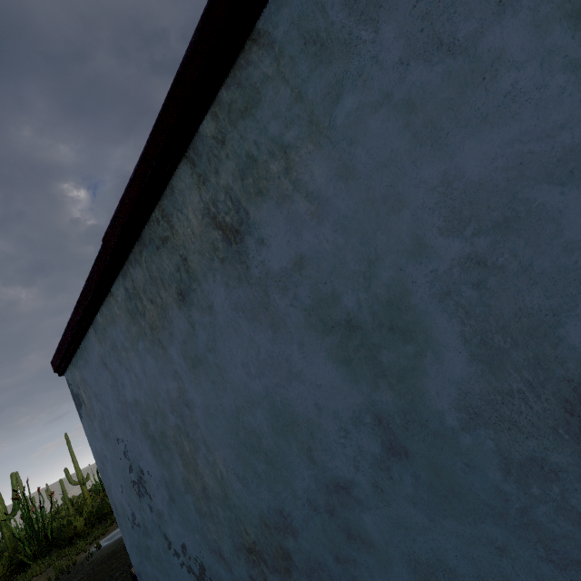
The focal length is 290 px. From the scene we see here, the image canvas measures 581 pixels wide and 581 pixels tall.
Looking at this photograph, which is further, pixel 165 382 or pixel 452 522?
pixel 165 382

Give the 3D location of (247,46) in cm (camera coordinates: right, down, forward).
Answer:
(-21, -121, 145)

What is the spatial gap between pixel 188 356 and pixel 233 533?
1384 millimetres

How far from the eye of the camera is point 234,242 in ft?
5.62

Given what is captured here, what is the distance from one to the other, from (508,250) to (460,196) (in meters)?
0.24

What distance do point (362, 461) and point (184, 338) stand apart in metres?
1.47

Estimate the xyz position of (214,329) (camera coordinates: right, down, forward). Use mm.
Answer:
(-510, 260, 1956)

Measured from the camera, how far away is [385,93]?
43.3 inches

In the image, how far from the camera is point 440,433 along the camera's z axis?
46.1 inches

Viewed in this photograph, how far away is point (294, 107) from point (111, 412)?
370 centimetres

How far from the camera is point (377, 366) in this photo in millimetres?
1290

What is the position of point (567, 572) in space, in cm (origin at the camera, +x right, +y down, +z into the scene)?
(94, 96, 99)

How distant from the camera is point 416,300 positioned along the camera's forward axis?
1.15m

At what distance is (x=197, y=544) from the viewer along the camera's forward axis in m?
2.59

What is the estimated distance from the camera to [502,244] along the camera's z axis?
3.14 feet

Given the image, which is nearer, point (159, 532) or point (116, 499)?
point (159, 532)

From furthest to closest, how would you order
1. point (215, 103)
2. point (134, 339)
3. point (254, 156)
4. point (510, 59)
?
point (134, 339) → point (215, 103) → point (254, 156) → point (510, 59)

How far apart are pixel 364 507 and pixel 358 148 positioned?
169 cm

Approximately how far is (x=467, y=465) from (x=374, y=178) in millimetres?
1183

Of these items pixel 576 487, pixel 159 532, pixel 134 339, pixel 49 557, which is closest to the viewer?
pixel 576 487

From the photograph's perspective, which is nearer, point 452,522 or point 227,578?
point 452,522

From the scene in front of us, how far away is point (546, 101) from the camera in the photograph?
846 millimetres

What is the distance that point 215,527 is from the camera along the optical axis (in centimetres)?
235
